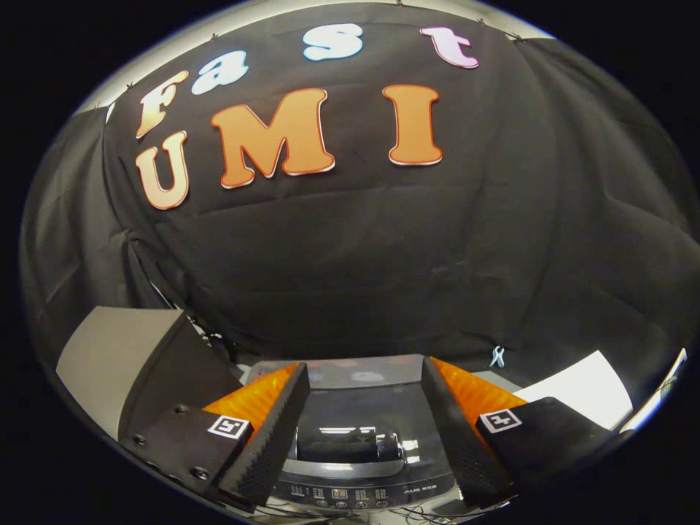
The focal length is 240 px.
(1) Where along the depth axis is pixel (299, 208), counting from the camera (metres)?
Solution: 0.753
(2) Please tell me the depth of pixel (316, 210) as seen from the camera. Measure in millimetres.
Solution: 752
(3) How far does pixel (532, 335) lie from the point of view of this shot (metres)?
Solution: 0.863
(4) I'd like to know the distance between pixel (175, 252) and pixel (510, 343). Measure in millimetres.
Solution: 1718
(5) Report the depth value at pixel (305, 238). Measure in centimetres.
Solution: 80.4
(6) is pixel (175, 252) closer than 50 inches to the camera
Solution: Yes.
